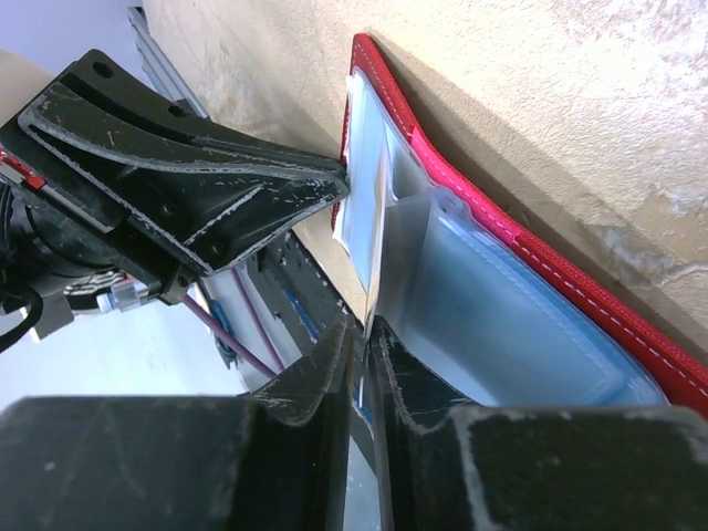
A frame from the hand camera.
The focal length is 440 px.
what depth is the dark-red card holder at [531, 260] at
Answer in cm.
11.5 cm

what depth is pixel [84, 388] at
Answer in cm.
247.0 cm

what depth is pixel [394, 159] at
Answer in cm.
14.2 cm

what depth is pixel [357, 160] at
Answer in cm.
17.3 cm

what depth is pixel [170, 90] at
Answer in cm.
47.5 cm

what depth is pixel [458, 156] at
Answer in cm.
13.6 cm

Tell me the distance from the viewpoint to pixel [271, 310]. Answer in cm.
40.0 cm

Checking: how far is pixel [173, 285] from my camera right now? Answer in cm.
20.3 cm

